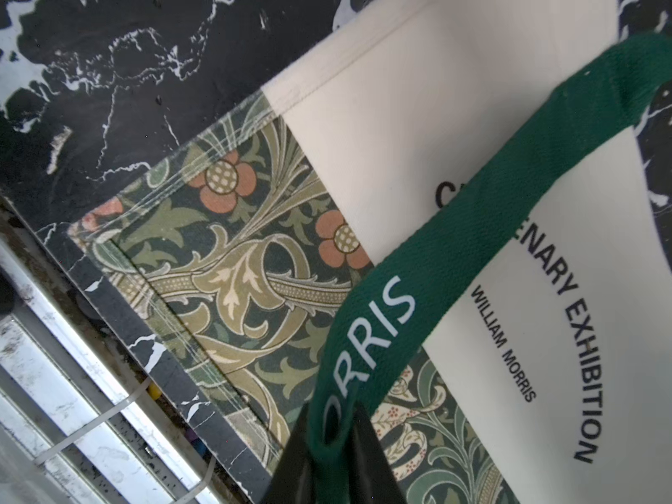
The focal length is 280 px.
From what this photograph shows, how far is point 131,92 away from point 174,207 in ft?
0.17

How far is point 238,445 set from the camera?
6.25 inches

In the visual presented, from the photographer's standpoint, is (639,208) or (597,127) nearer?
(597,127)

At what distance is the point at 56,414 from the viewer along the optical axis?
0.475 feet

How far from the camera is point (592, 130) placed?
14.4cm

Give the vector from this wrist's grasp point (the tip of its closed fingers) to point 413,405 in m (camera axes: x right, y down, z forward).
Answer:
(0.046, 0.034, 0.074)

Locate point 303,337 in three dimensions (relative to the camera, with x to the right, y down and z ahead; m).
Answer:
(-0.018, 0.044, 0.155)

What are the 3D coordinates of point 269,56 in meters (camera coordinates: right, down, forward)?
(-0.031, -0.086, 0.135)

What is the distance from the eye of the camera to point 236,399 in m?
0.15

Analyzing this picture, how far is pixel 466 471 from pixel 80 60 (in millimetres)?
295

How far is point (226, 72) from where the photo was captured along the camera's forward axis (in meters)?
0.13

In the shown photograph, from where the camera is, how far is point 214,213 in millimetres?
140

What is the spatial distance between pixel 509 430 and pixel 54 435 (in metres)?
0.26

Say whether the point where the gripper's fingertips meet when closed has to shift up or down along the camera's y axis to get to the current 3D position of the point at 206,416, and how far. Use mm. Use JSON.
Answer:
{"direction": "down", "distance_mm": 33}

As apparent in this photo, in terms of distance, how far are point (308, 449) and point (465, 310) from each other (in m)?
0.13

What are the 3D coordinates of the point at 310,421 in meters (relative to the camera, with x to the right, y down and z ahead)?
(-0.007, 0.041, 0.072)

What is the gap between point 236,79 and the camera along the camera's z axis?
0.442ft

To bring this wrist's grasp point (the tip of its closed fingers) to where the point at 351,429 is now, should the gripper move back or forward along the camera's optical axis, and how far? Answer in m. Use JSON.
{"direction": "back", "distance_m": 0.025}

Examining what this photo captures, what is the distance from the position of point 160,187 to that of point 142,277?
0.04 m

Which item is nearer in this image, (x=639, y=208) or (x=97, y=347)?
(x=97, y=347)

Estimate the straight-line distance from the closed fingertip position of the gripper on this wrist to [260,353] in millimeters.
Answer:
72

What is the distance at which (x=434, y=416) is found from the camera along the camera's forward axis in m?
0.17

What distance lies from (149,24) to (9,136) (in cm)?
7.8

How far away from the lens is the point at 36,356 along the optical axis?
14.0 cm

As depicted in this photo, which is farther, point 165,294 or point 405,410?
point 405,410
